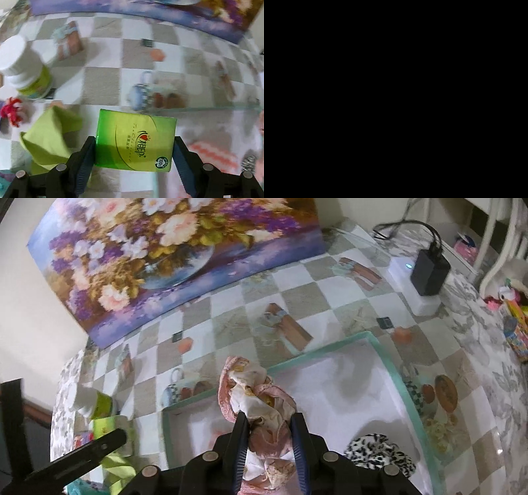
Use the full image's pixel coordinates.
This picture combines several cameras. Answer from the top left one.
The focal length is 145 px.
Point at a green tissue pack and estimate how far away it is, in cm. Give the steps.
Location: (135, 141)
Opposite edges: (131, 170), (138, 113)
Size in the image = √((138 - 131)² + (170 - 113)²) = 57 px
Real size ≈ 4.5 cm
Distance from the camera = focal length × real size / size in the image = 145 × 4.5 / 57 = 11.4 cm
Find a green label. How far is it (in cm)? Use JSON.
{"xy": [38, 84], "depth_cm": 16.7}
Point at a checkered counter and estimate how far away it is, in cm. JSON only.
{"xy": [101, 79], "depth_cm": 23.4}
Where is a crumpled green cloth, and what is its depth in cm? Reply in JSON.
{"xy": [50, 138], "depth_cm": 16.0}
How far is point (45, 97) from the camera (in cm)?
20.8
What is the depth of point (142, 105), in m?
0.233
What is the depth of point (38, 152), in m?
0.152
